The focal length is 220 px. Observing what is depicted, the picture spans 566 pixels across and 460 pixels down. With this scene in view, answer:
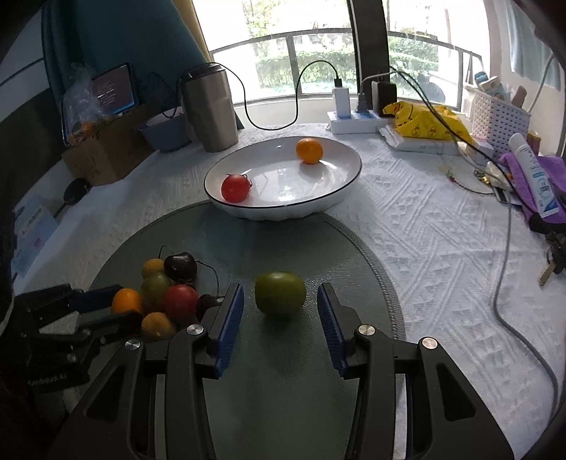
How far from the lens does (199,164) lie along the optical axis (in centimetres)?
35.6

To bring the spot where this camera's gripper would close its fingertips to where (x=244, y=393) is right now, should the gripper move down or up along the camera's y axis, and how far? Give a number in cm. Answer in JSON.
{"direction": "down", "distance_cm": 6.2}

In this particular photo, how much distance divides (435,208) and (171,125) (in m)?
0.480

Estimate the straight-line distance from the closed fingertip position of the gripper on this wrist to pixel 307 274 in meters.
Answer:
0.039

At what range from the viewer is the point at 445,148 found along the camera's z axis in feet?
0.818

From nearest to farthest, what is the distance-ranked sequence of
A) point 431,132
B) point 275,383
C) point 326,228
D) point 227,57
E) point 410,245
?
point 275,383 < point 410,245 < point 326,228 < point 431,132 < point 227,57

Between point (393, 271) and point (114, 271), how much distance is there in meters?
0.284

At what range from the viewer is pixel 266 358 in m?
0.120

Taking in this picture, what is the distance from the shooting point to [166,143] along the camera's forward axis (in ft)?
1.369

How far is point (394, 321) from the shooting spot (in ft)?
0.392

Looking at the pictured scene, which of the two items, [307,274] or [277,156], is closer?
[307,274]

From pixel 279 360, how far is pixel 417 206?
192 mm

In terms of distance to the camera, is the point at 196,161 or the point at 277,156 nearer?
the point at 277,156

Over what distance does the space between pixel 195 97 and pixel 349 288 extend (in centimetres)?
37.2

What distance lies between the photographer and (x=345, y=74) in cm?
146.2

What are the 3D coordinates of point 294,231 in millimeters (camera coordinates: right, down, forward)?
(13, 0, 198)

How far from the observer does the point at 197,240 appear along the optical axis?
211 mm

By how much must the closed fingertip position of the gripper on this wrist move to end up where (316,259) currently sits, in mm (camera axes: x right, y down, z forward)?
(28, -14, 42)

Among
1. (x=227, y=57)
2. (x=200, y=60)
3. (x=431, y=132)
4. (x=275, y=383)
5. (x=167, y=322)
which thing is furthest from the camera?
(x=227, y=57)

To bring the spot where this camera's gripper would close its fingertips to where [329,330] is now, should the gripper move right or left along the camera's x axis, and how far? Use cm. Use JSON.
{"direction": "right", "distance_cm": 2.1}

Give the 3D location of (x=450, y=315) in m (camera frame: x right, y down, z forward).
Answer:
(0.121, 0.060, 0.110)

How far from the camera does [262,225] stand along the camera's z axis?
21.0cm

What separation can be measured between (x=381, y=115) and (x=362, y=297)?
344mm

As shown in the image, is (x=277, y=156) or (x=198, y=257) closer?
(x=198, y=257)

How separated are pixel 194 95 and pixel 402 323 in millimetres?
416

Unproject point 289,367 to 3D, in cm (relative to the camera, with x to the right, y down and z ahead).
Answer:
(0.6, 8.3, 11.4)

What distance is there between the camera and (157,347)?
0.068 m
